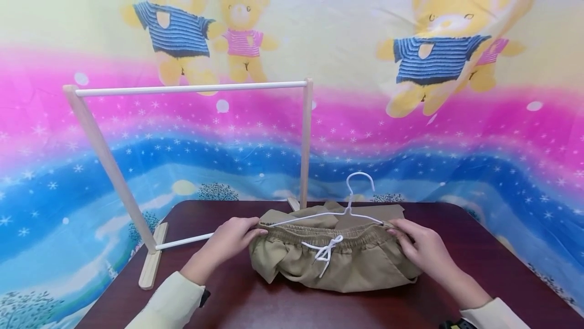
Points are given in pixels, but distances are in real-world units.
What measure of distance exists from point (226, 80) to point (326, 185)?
46.5 centimetres

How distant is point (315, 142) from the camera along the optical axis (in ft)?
2.000

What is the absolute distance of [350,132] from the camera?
22.77 inches

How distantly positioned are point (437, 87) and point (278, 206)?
59.6 cm

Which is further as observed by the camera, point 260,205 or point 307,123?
point 260,205

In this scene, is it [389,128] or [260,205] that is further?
[260,205]

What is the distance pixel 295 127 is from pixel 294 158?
11.7 cm

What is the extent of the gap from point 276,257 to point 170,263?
29.7 cm

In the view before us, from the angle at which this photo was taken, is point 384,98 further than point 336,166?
No

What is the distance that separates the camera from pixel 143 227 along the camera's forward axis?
50.5 cm

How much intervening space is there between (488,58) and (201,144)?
797 mm

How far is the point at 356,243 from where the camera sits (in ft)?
1.448

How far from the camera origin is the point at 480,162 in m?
0.679

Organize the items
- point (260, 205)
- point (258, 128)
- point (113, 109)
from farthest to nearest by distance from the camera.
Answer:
point (260, 205), point (258, 128), point (113, 109)

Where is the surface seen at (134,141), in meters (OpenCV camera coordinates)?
(-0.410, -0.069, 0.571)

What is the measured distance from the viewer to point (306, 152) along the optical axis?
1.818ft

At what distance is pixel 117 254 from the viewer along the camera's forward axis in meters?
0.517

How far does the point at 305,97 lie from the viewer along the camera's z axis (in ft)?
1.603

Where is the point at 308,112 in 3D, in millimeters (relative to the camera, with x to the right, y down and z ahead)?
(47, -136, 502)

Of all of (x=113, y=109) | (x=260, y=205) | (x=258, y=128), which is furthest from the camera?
(x=260, y=205)

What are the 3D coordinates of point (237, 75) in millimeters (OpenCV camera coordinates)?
(-137, -266, 574)

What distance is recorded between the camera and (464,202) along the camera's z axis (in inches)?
29.76

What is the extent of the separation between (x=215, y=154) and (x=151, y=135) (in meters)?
0.186
